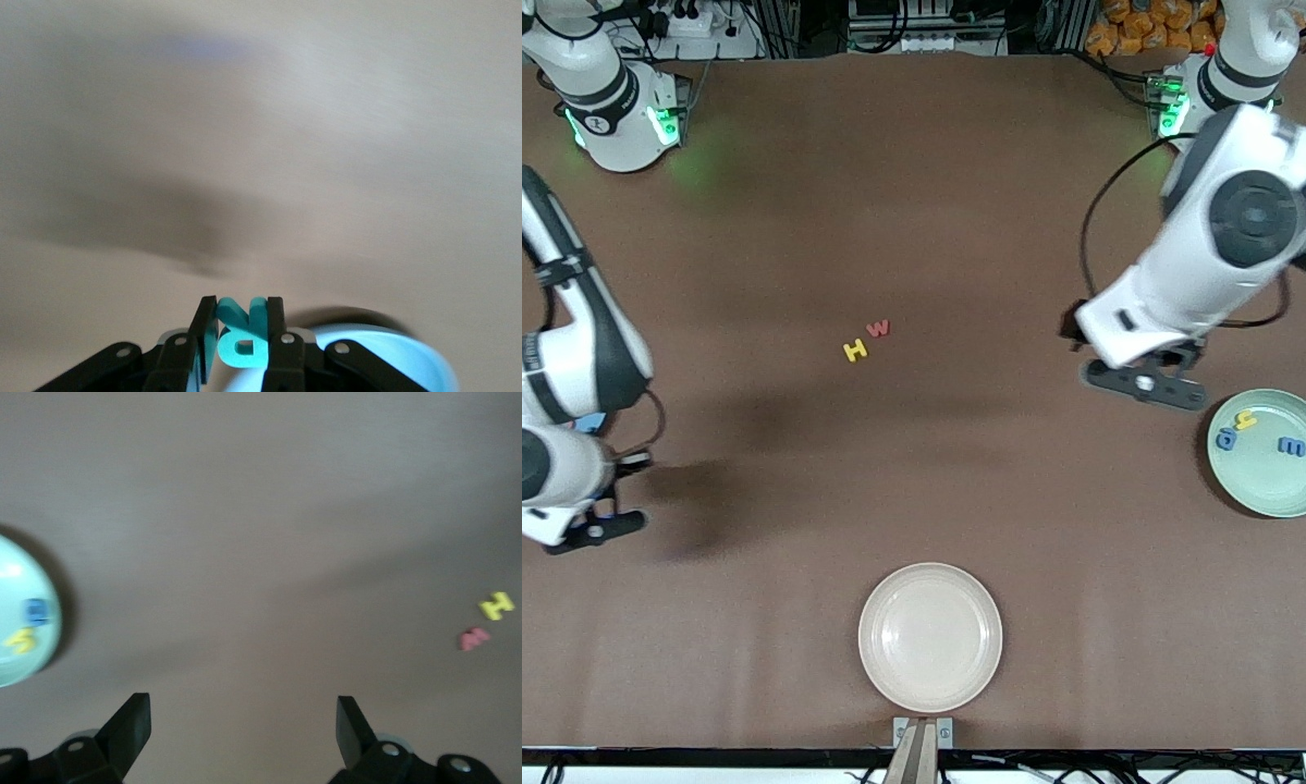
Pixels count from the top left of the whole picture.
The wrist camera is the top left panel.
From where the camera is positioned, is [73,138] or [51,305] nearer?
[73,138]

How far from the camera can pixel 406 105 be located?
0.190 metres

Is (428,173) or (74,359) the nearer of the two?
(428,173)

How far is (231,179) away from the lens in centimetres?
19.9

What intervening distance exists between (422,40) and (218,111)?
4.84 inches

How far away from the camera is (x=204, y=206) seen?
20.4 centimetres

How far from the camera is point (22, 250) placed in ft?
0.671

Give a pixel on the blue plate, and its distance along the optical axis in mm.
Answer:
(384, 346), 256 mm

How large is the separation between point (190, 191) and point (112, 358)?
111mm

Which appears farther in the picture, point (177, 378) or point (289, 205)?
point (289, 205)

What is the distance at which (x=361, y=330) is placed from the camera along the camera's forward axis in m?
0.229

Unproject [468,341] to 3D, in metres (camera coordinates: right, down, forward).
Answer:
(0.175, 0.122, 0.267)

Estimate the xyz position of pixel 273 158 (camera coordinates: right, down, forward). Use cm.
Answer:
(0.7, -2.4, 19.6)

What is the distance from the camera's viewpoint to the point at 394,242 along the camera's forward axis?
0.225 meters

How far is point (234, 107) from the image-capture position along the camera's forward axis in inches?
7.21

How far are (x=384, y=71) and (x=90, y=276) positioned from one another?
23.1 cm

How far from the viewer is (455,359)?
27.3 cm

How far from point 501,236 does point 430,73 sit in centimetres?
13.5
